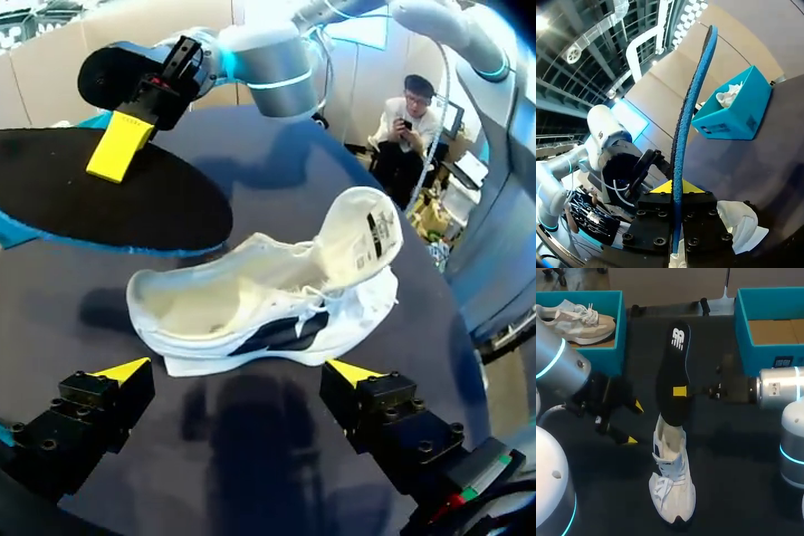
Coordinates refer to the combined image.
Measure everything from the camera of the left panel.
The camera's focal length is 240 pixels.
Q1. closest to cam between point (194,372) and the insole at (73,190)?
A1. the insole at (73,190)

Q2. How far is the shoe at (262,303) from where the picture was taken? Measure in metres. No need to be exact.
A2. roughly 0.17 m

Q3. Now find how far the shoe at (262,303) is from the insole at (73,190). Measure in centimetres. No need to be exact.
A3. roughly 14 cm

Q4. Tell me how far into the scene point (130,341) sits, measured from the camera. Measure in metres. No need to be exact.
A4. roughly 0.24 m

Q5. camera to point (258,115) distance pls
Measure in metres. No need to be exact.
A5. roughly 0.71 m

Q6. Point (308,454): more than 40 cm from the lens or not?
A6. no

